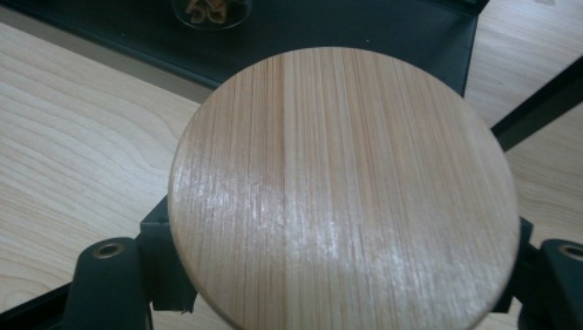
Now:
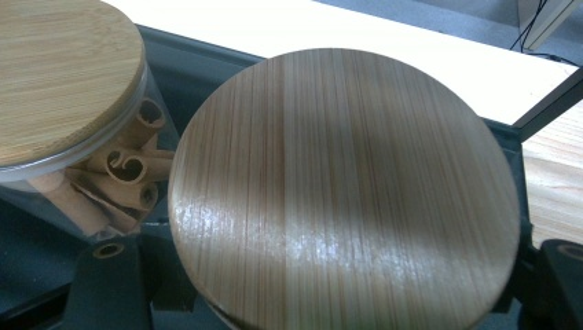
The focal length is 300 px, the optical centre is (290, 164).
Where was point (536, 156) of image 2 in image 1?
[492, 29]
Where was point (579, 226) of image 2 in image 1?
[510, 68]
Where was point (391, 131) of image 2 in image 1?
moved
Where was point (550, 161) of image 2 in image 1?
[501, 33]
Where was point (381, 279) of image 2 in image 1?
moved
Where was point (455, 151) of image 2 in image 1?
moved
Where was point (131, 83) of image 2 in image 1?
out of view
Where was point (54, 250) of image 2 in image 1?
[165, 27]
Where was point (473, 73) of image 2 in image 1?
out of view
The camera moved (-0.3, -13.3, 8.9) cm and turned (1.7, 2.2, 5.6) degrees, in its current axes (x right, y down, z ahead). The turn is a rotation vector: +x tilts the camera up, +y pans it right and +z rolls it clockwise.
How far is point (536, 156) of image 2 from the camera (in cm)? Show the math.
Match in image 1: (492, 29)
Lens distortion: small
Without the rotation = (492, 29) rotated by (-1.7, -2.2, -5.6) degrees = (460, 25)
Shift in y = 25 - 156 = -131 px
Pixels from centre = 25 - 164 = -139 px
Depth = (focal length * move down - pixels from centre * move ahead) / shift = (300 * (-13.3) - (-139) * 8.9) / (-131) = (-3990 - (-1237.1)) / (-131) = -2752.9 / (-131) = 21.0 cm
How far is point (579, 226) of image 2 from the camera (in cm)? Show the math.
Match in image 1: (510, 68)
Lens distortion: small
Without the rotation = (510, 68) rotated by (-1.7, -2.2, -5.6) degrees = (481, 60)
Shift in y = 60 - 226 = -166 px
Pixels from centre = 60 - 164 = -104 px
Depth = (focal length * move down - pixels from centre * move ahead) / shift = (300 * (-13.3) - (-104) * 8.9) / (-166) = (-3990 - (-925.6)) / (-166) = -3064.4 / (-166) = 18.5 cm
